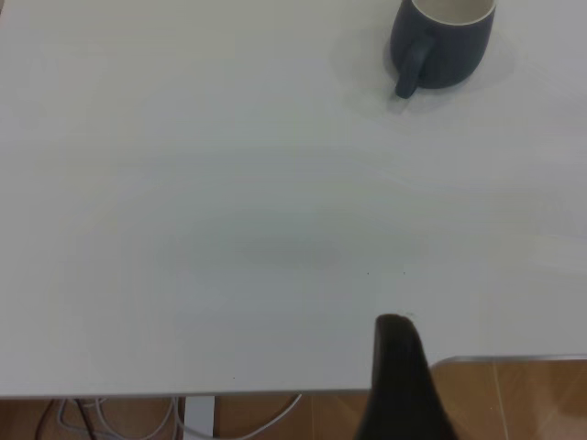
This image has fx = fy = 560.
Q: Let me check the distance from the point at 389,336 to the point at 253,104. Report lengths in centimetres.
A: 48.6 cm
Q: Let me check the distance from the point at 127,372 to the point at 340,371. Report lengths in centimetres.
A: 17.3 cm
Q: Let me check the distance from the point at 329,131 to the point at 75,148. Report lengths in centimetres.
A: 24.7 cm
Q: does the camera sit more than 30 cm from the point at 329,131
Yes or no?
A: yes
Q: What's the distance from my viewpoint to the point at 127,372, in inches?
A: 18.1 in
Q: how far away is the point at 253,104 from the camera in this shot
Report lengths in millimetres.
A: 571 mm
